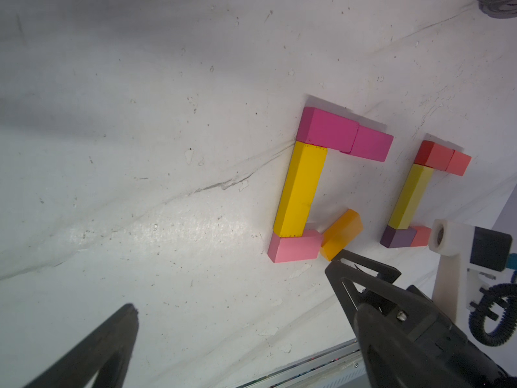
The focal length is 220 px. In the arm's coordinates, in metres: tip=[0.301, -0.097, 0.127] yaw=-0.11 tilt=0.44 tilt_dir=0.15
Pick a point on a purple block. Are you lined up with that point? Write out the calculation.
Purple block: at (397, 238)
Spot straight below the gripper: (196, 213)
Gap right in the image ~ 0.283 m
Gap up in the image ~ -0.091 m
Image right, in the arm's axes = (cos(yaw), sin(yaw)) = (cos(-0.11), sin(-0.11)) = (0.994, -0.110)
Image up, in the arm's axes = (-sin(yaw), cos(yaw)) = (0.110, 0.994)
Move = gap right * image right + gap up * image up = 0.283 * (0.994, -0.110) + (-0.091) * (0.110, 0.994) = (0.271, -0.122) m
New position = tip + move = (0.301, -0.097) + (0.271, -0.122) = (0.572, -0.219) m
Length of the move = sqrt(0.271**2 + (-0.122)**2) = 0.297 m
Lined up (within 0.02 m)? 0.297 >= 0.02, so no
